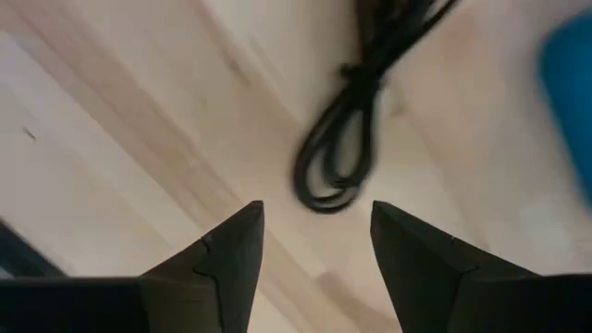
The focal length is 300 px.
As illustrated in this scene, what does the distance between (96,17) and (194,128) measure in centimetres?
5.4

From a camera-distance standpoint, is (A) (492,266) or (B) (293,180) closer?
(A) (492,266)

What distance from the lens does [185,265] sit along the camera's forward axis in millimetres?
61

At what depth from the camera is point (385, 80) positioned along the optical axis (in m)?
0.123

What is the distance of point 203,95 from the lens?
121 millimetres

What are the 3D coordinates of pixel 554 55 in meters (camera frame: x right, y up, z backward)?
(0.103, 0.045, -0.119)

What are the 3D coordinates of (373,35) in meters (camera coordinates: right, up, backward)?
(0.030, 0.052, -0.118)

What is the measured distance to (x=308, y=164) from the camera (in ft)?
0.431

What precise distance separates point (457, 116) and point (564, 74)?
0.040m

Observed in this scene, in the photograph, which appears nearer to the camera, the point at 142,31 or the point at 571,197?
the point at 142,31

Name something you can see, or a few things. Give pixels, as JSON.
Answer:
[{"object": "bundled black cord", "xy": [356, 120]}]

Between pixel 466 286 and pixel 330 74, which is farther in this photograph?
pixel 330 74

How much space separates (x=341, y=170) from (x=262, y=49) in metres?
0.061

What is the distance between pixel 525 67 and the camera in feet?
0.407

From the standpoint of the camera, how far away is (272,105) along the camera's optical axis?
123 millimetres

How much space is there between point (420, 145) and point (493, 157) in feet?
0.116

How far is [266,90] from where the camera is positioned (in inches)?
4.78

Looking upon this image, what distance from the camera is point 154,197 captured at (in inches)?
5.08
